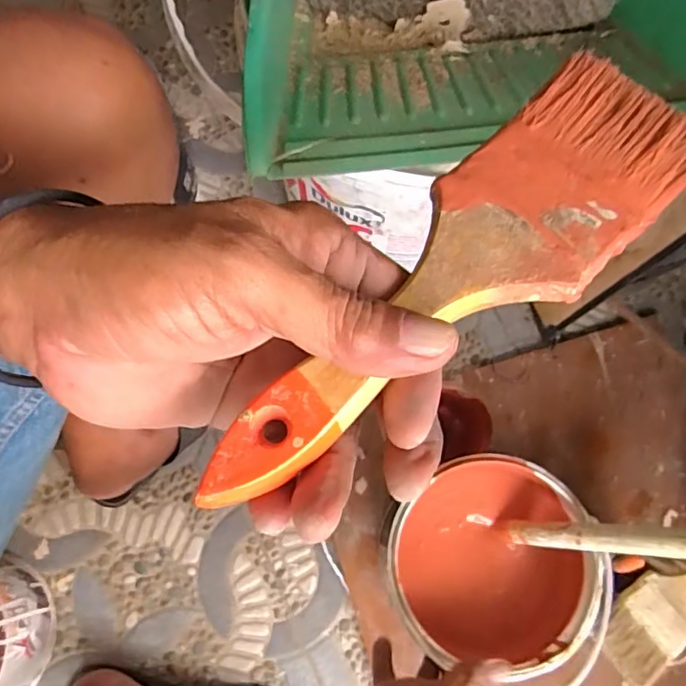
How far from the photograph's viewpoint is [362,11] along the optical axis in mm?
468

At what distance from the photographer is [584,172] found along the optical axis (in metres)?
0.192

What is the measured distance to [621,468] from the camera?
68.7 centimetres

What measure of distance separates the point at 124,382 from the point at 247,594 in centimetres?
55.0

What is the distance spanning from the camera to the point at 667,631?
48.6 centimetres

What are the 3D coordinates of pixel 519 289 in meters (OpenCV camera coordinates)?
(0.057, -0.017, 0.183)

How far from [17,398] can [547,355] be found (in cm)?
60.6

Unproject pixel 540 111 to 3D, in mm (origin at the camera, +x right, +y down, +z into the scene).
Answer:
(72, -84, 206)

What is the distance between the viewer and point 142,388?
0.184 metres

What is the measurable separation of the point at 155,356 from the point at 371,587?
55.4cm

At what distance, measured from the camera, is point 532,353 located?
73.4 centimetres

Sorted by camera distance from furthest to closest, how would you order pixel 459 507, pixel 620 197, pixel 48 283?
pixel 459 507 → pixel 620 197 → pixel 48 283

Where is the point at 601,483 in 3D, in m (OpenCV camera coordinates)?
(0.315, 0.172, 0.679)

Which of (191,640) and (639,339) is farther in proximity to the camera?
(639,339)

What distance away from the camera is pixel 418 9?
0.445 m

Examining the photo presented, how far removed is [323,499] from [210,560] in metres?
0.568

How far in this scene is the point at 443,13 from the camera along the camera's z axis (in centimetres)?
43.6

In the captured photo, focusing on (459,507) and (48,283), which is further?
(459,507)

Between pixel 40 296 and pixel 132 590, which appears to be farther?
pixel 132 590

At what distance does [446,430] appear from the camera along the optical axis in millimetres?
704

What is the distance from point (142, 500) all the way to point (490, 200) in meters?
0.616

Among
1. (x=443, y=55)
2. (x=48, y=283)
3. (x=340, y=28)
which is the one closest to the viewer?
(x=48, y=283)

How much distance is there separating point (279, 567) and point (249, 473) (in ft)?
1.793
